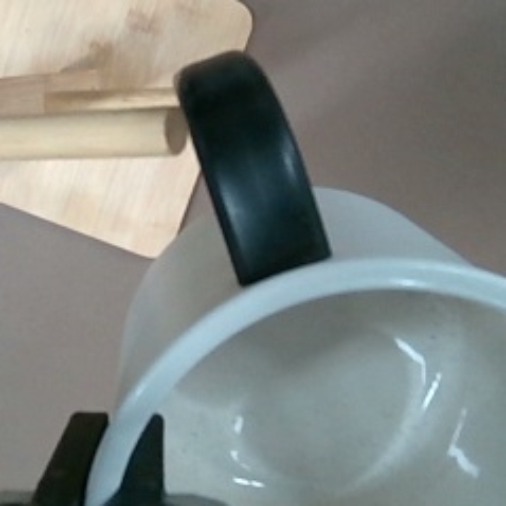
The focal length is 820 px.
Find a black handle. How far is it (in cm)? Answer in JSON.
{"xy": [255, 174], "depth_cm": 13.0}
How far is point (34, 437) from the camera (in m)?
0.539
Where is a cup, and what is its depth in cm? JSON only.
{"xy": [350, 380], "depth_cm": 21.1}
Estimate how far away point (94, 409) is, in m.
0.530
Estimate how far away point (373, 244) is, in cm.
13.8
